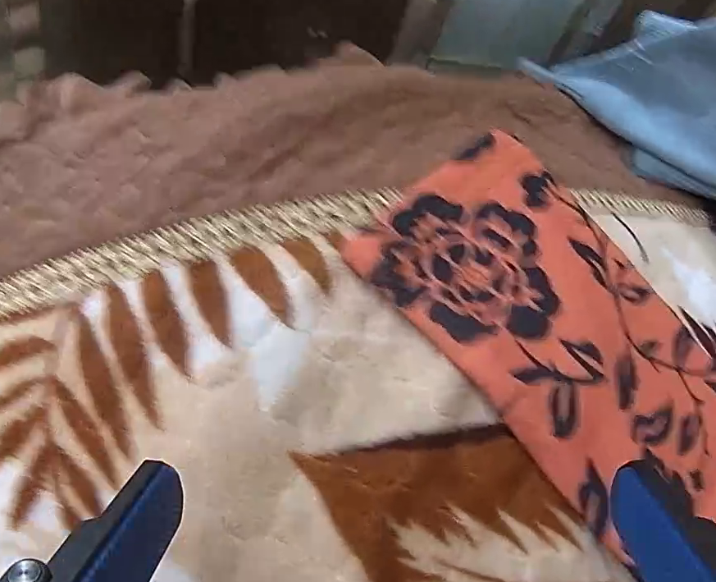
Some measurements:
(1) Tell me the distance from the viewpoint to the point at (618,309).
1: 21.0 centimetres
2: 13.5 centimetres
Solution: 1
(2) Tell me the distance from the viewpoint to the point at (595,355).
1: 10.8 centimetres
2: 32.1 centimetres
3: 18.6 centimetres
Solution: 3
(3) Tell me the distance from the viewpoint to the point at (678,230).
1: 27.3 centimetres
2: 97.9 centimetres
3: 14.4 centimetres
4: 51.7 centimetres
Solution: 1
